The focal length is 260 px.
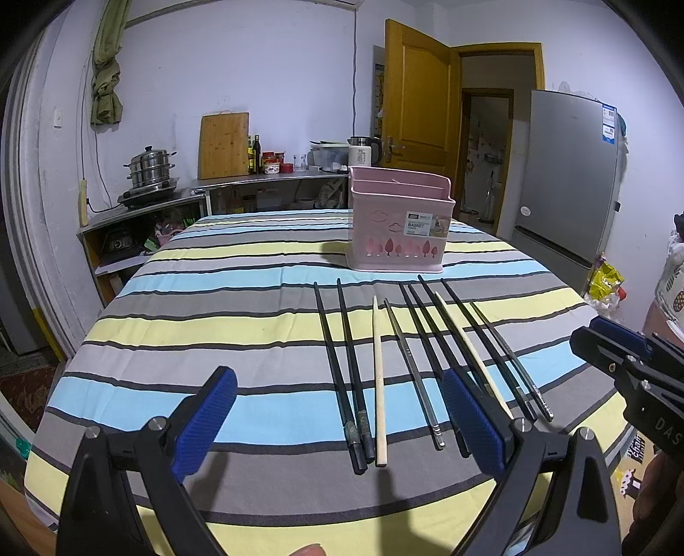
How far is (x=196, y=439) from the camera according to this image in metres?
0.066

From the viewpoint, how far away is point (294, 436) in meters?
0.158

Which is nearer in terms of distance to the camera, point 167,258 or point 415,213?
point 415,213

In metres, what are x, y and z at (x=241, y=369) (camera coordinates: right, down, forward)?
(-0.081, 0.064, 0.206)

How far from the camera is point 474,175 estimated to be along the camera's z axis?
10.907 ft

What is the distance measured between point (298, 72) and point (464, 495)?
6.856 ft

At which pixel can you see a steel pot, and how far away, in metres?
(146,168), 0.972 metres

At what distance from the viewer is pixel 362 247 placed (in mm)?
356

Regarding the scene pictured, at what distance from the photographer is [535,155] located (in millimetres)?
871

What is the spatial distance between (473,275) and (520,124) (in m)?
3.112

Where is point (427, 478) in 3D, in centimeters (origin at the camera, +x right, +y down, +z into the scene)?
(5.6, 11.6, 12.9)

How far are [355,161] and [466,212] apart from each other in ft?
8.849

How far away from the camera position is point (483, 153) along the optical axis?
322.3cm

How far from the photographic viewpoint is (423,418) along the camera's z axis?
171 mm

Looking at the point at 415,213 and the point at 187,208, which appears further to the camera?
the point at 187,208

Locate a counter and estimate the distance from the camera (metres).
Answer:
(205,187), 1.095 metres

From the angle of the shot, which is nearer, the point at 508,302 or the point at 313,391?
the point at 313,391

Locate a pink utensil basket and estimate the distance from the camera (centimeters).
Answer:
(397,225), 33.9 centimeters

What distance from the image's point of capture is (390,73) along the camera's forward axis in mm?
1279

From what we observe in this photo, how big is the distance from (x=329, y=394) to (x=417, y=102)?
2.037 meters

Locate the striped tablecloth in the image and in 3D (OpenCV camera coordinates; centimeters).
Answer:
(221, 341), at (-11.1, 4.6, 23.2)

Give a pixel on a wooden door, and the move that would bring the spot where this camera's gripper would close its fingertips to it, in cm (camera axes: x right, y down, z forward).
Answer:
(417, 99), offset (57.1, -144.2, 132.9)

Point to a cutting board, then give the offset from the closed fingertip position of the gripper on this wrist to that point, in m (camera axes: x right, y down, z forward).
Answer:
[223, 144], offset (-0.714, -0.967, 1.211)
